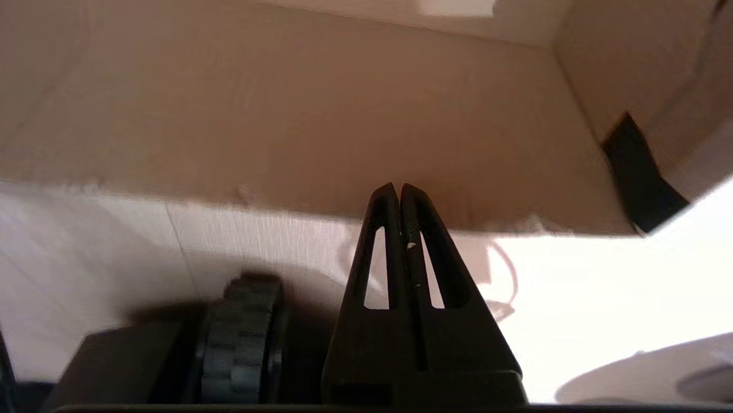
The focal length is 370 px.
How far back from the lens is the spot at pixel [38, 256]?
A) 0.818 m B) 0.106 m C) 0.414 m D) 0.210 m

C

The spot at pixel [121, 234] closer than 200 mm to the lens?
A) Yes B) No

B

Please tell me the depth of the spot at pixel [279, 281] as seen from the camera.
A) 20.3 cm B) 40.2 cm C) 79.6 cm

B

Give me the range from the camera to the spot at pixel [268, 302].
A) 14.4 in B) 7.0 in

A

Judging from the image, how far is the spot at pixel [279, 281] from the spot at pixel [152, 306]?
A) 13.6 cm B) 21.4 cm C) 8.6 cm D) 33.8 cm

B

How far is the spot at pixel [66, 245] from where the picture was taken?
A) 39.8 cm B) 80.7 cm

A

